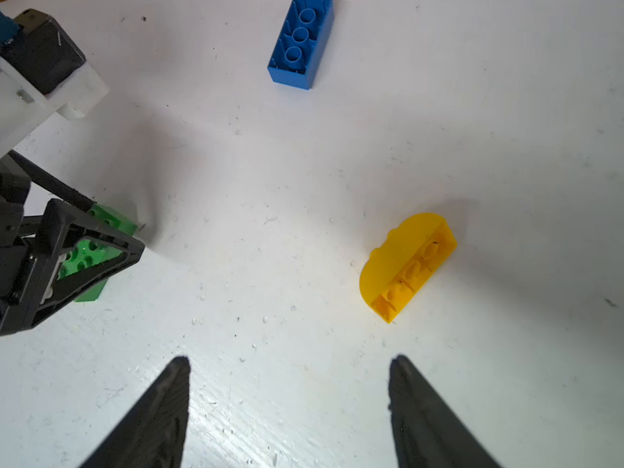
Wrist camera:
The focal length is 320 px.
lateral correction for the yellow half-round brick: right
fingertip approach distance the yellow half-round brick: 8.4 cm
